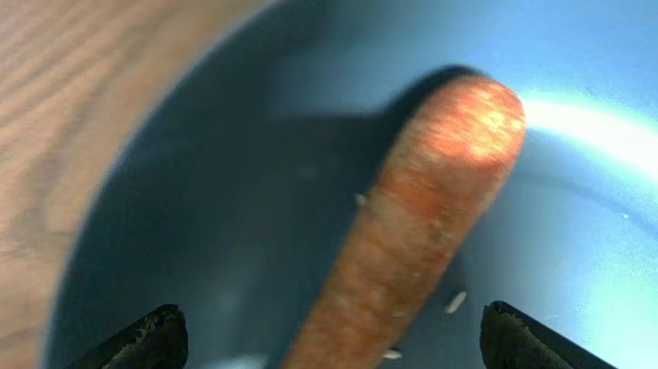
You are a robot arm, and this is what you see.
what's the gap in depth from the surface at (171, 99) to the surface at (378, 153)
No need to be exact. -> 2 cm.
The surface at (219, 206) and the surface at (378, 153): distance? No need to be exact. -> 5 cm.
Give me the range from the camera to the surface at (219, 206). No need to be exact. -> 11 cm.
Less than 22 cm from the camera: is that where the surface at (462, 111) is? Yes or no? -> Yes.
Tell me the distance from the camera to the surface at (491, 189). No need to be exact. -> 9 cm.
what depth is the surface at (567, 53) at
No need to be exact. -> 9 cm.
